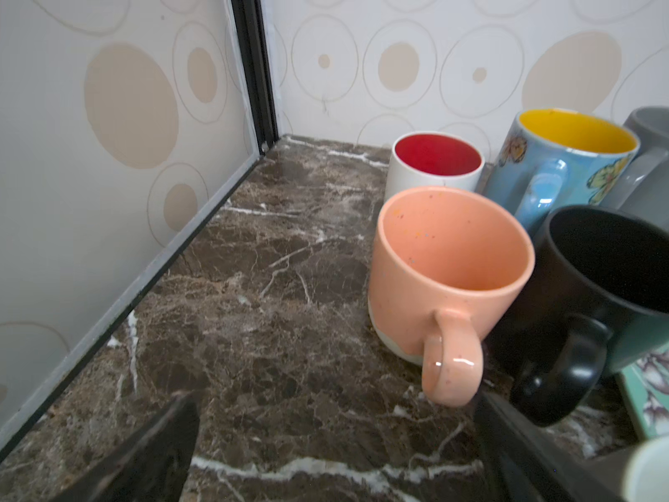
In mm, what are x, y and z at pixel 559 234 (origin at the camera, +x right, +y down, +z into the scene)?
(151, -10, 186)

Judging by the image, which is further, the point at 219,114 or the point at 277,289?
the point at 219,114

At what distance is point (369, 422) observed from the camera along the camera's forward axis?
7.18 inches

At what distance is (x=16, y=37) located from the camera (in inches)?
7.41

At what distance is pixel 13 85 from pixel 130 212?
4.73 inches

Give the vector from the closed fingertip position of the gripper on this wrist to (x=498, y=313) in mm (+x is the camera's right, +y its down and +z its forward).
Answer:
(88, -19, 56)

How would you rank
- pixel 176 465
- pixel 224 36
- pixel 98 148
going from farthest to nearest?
pixel 224 36 → pixel 98 148 → pixel 176 465

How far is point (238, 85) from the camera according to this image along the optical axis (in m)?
0.432

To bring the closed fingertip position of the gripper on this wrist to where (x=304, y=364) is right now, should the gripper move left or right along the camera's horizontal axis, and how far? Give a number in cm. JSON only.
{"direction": "left", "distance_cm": 2.3}

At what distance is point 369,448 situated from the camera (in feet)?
0.566

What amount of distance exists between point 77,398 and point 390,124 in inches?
18.38

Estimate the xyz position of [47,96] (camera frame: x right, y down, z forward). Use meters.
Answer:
(-0.212, -0.107, 0.209)

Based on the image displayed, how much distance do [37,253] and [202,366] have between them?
0.507 ft

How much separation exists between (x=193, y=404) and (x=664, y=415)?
282mm

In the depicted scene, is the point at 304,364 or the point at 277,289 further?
the point at 277,289

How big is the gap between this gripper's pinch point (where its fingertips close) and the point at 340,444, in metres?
0.100

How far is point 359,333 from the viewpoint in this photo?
8.86 inches

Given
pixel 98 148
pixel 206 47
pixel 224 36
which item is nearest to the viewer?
pixel 98 148

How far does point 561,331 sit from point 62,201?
36.4 cm

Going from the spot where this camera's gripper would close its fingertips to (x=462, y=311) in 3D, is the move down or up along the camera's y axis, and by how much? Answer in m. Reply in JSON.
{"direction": "up", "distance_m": 0.021}

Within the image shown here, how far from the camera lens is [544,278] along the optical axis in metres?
0.157

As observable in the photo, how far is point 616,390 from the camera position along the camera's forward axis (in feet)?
0.640

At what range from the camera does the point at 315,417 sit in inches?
7.25

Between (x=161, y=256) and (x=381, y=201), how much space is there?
0.892 ft

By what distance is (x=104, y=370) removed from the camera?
203 millimetres

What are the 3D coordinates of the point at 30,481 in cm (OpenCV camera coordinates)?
(-17.3, 12.3, 16.2)
